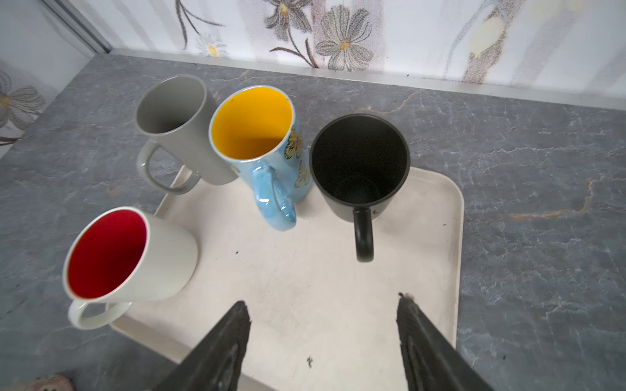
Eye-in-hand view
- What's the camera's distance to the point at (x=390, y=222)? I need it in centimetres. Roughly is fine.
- Approximately 27 cm
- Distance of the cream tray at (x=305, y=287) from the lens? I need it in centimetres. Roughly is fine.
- Approximately 25 cm
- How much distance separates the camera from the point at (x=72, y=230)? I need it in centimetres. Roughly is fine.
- Approximately 33 cm
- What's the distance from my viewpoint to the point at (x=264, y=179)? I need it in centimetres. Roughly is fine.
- Approximately 19 cm
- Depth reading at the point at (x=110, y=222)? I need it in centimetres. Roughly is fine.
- Approximately 23 cm
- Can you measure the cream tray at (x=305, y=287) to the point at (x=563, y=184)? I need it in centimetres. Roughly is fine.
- Approximately 33 cm
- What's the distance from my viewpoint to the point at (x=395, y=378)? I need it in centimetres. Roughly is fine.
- Approximately 21 cm
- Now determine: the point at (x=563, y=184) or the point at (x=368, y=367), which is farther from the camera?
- The point at (x=563, y=184)
